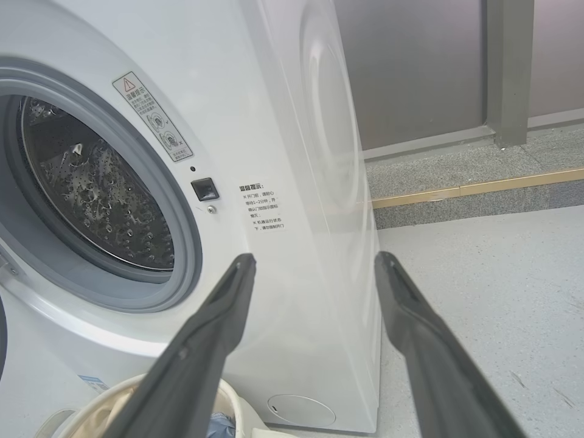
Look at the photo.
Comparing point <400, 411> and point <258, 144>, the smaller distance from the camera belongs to point <258, 144>.
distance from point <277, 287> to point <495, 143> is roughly 1.089 meters
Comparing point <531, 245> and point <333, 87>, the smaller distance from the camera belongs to point <333, 87>.
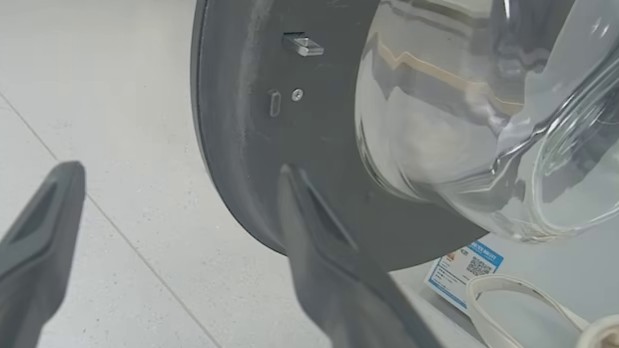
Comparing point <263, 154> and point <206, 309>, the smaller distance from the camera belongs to point <263, 154>.
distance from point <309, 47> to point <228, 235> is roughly 0.644 meters
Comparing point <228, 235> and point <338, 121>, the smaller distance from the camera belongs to point <338, 121>.
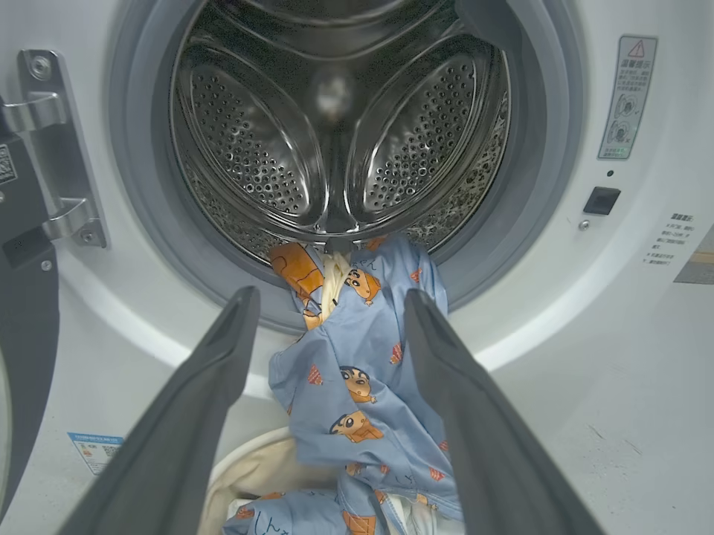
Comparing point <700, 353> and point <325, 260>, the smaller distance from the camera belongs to point <325, 260>.
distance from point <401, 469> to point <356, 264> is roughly 0.204 meters
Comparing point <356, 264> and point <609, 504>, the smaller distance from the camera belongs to point <356, 264>.
